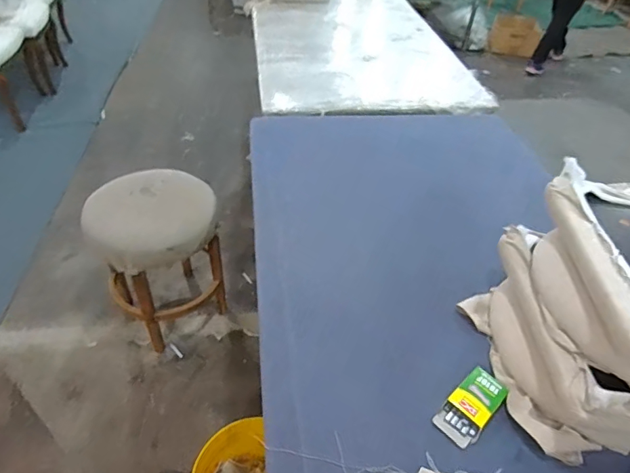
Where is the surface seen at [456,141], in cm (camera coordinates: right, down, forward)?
(51.5, -34.7, 164.3)

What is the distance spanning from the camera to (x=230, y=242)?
7.674 feet

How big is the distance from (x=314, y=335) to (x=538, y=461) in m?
0.486

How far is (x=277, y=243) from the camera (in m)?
1.180

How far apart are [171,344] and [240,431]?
24.47 inches

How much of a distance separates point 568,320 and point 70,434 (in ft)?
5.120

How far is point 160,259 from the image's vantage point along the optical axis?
144.8cm

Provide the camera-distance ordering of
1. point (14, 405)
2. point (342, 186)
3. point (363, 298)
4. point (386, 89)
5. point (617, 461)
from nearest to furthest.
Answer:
point (617, 461) → point (363, 298) → point (342, 186) → point (14, 405) → point (386, 89)

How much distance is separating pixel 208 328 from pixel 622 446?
58.26 inches

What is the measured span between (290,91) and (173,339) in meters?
1.169

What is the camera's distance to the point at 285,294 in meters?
1.057

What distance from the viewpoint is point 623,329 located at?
2.336 ft

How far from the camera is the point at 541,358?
2.858ft

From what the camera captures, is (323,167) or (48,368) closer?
(323,167)

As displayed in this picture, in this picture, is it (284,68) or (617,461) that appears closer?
(617,461)

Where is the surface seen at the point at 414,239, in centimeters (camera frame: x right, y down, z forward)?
(28.1, 0.9, 126.6)

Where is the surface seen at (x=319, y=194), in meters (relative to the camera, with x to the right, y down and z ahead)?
(0.014, -0.131, 1.390)

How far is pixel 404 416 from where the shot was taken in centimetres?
88.7

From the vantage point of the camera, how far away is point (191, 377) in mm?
1743

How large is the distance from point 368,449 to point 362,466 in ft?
0.113

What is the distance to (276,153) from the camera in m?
1.540

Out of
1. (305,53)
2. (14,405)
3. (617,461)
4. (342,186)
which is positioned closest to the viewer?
(617,461)

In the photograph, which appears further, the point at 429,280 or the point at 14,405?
the point at 14,405
